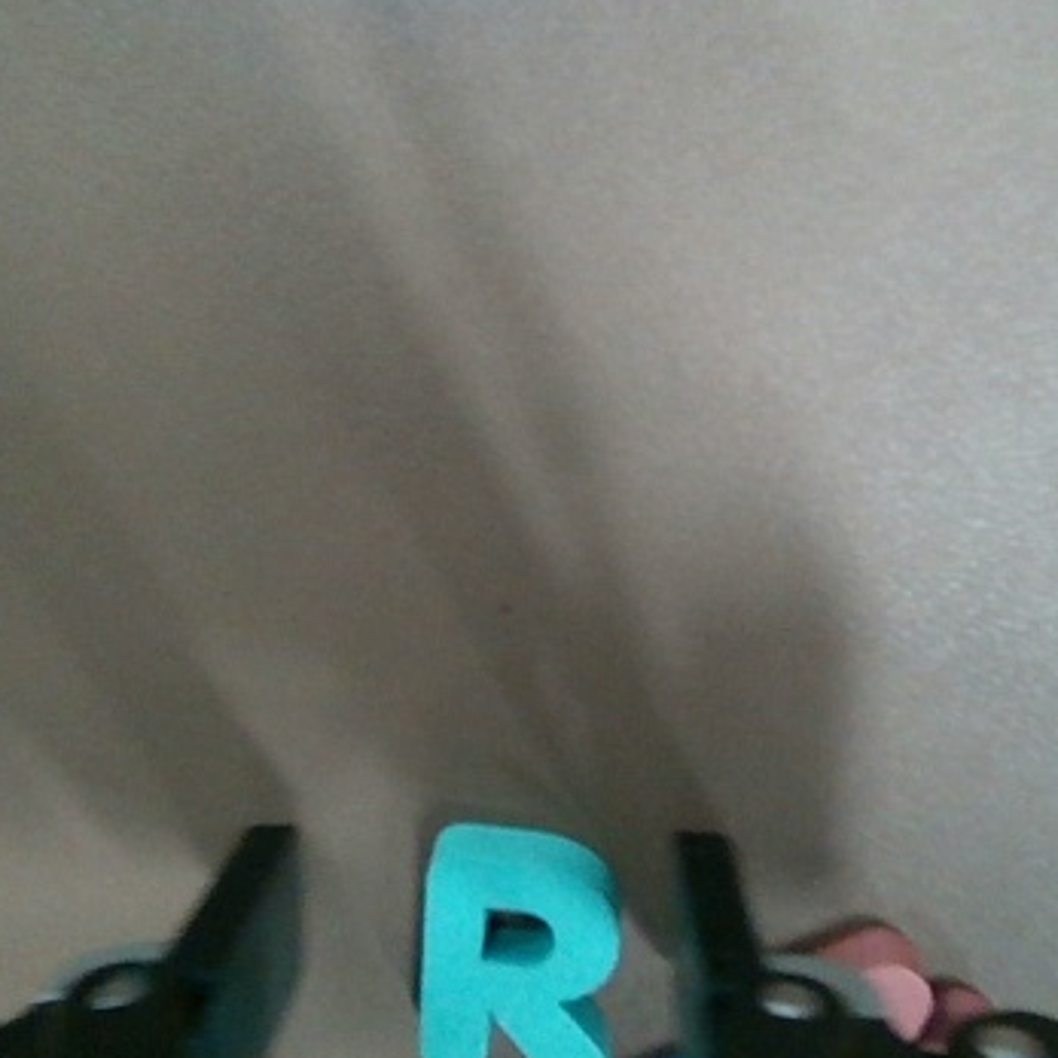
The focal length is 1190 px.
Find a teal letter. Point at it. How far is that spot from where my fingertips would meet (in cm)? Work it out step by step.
Where the fingertips would meet: pixel (481, 929), depth ≈ 16.4 cm
Teal letter: pixel (522, 913), depth ≈ 15.7 cm
Forward = object depth - fingertip depth = 15.7 - 16.4 = -0.7 cm
Right of the fingertips ≈ 0.6 cm
Down from the fingertips ≈ -0.5 cm
Straight-line distance = √(forward² + right² + down²) = √((-0.7)² + 0.6² + (-0.5)²) = 1.0 cm
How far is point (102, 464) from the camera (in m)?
0.147
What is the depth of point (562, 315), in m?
0.137
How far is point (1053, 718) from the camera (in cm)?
14.4
